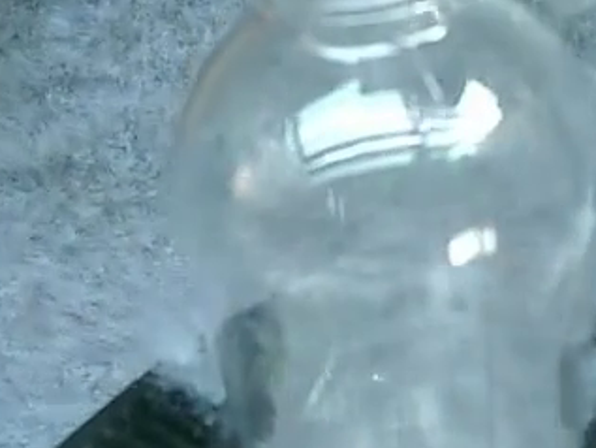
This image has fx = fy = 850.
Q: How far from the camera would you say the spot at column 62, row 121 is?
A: I'd estimate 23.9 centimeters.
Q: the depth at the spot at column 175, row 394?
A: Depth: 11.4 centimeters.
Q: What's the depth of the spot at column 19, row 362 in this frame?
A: About 26.5 centimeters from the camera.
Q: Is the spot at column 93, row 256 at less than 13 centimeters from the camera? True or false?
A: False
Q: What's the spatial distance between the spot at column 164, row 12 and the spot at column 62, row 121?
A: It comes to 4.3 centimeters.
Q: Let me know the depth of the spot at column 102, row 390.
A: It's 26.6 centimeters away.
